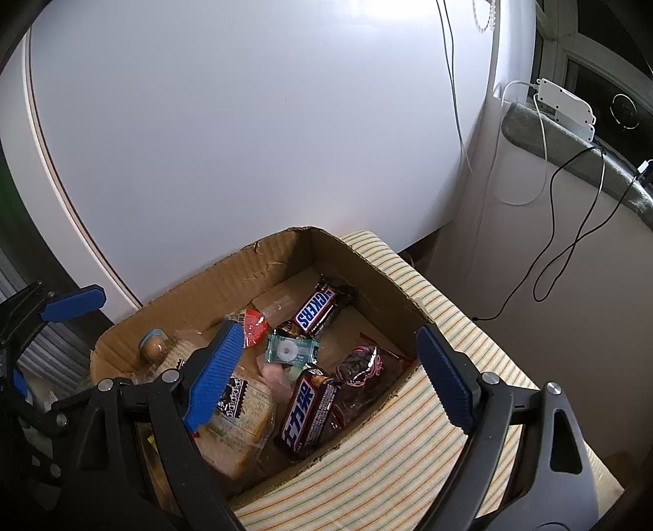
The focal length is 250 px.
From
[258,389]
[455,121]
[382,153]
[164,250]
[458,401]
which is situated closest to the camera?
[458,401]

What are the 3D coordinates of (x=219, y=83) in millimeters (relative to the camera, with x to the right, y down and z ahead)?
(-84, -135, 146)

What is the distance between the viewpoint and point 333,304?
224 mm

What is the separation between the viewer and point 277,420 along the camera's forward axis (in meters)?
0.156

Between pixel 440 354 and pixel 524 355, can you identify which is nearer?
pixel 440 354

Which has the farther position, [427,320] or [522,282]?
[522,282]

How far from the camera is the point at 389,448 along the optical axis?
15.3 centimetres

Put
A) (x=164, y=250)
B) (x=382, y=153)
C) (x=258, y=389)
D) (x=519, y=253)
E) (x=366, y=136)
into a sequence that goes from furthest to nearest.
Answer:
(x=519, y=253) → (x=382, y=153) → (x=366, y=136) → (x=164, y=250) → (x=258, y=389)

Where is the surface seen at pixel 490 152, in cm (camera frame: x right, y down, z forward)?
(32.1, -20.9, 38.9)

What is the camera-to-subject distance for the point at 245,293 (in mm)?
241

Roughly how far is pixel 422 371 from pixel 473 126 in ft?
1.415

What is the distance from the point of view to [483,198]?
45.0 cm

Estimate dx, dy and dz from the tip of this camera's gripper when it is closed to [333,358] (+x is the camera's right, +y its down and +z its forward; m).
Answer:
(0.004, 0.050, 0.078)

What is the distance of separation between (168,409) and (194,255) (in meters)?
0.204

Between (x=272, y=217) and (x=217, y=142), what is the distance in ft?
0.343

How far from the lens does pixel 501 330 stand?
19.86 inches

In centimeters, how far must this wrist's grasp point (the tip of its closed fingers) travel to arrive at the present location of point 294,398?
6.7

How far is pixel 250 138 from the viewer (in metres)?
0.194

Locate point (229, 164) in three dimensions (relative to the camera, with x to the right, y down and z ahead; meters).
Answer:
(-0.086, -0.083, 0.199)

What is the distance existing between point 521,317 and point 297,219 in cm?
54.0

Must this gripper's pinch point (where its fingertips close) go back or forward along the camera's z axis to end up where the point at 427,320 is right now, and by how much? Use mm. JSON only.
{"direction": "forward", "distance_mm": 39}

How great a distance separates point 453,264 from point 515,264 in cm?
18.2

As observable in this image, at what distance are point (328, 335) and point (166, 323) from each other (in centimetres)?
15.2

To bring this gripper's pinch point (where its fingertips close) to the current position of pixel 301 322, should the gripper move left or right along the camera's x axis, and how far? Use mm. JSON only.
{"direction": "left", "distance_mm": 23}

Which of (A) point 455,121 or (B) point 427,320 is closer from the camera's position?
(B) point 427,320

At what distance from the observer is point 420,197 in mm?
411

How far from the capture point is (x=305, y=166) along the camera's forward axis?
248mm
